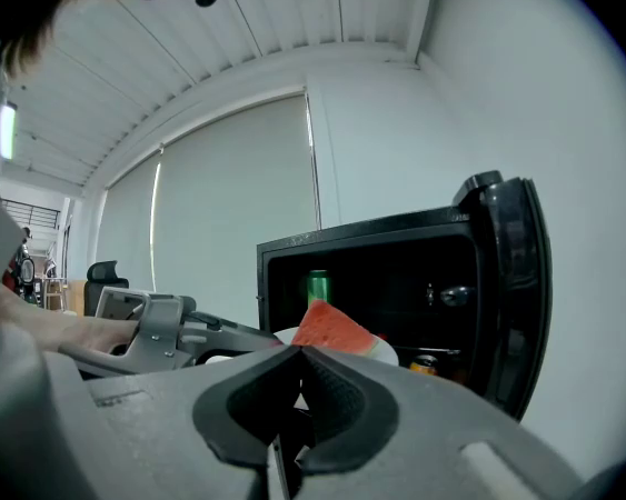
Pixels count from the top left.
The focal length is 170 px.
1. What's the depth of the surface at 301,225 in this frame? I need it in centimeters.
104 cm.
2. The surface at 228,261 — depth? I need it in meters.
1.10 m.
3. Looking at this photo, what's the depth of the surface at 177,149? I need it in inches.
52 in.
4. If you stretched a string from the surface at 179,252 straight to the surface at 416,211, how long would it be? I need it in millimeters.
1614 mm.
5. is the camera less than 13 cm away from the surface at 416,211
Nope.
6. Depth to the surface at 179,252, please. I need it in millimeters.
1191 mm.
